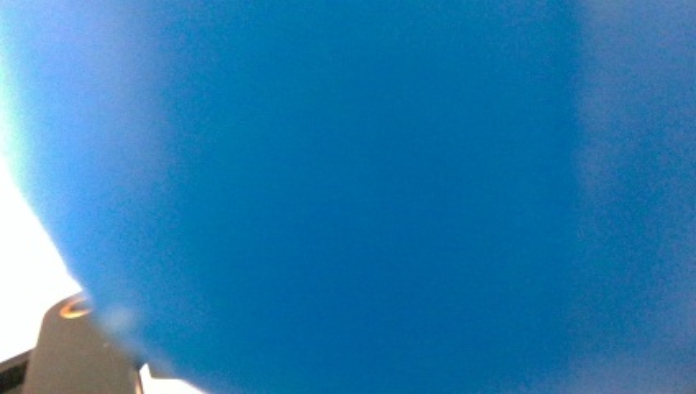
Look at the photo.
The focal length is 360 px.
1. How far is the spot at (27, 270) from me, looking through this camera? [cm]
18.3 cm
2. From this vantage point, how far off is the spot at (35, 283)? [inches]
7.0 in
